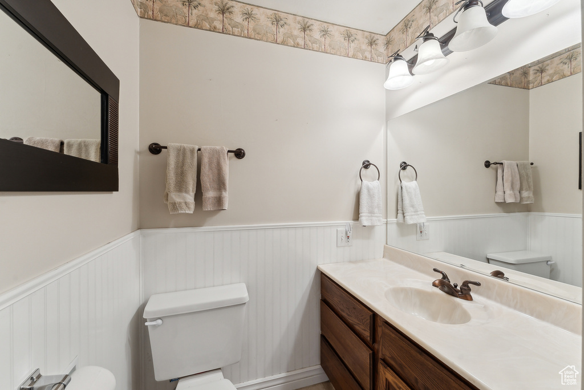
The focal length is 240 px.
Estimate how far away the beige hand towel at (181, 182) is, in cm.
126.5
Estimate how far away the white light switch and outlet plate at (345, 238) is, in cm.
166.1
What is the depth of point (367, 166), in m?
1.71
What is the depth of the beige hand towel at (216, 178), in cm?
131.9
